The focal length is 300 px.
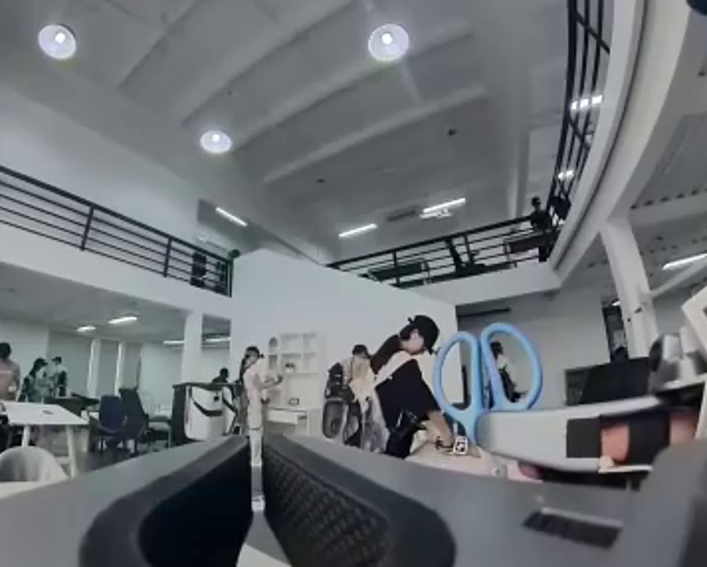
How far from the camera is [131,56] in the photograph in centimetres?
309.9

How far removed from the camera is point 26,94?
209.1 centimetres

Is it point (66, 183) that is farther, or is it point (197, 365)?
point (197, 365)

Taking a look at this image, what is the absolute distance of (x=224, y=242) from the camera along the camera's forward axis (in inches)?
271.57

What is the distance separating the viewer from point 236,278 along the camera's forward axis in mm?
5359

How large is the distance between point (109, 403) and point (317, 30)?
6.093m

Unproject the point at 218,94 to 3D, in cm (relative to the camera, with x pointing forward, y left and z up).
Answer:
(437.7, 216.2, 344.5)

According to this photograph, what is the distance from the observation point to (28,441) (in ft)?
3.610

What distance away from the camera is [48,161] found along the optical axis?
8.190 ft

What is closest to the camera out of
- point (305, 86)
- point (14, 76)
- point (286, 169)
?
point (14, 76)

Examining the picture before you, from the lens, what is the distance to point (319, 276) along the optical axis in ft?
15.259

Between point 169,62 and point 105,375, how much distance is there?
22.521ft

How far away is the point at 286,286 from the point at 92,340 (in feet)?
16.967

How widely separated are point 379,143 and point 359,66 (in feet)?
5.864

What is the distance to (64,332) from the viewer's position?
4.576 meters

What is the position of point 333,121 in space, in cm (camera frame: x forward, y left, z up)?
(550.8, 23.6, 314.7)

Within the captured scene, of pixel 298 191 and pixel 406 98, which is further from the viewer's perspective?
pixel 298 191

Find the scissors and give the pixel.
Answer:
(490,375)
